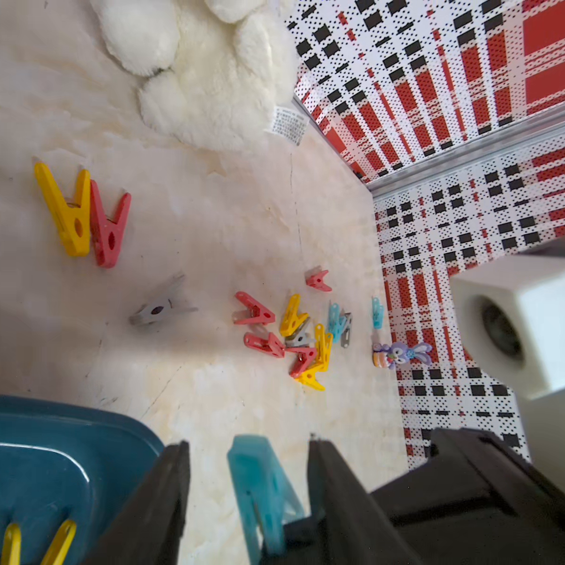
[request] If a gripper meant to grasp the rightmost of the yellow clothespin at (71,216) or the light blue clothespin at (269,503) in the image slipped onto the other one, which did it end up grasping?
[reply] The yellow clothespin
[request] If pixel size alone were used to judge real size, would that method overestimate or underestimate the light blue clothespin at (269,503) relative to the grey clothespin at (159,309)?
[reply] Overestimate
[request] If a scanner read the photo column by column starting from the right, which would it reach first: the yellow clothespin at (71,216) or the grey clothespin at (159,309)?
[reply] The grey clothespin
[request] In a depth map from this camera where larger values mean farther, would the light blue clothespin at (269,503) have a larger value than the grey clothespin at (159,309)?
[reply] No
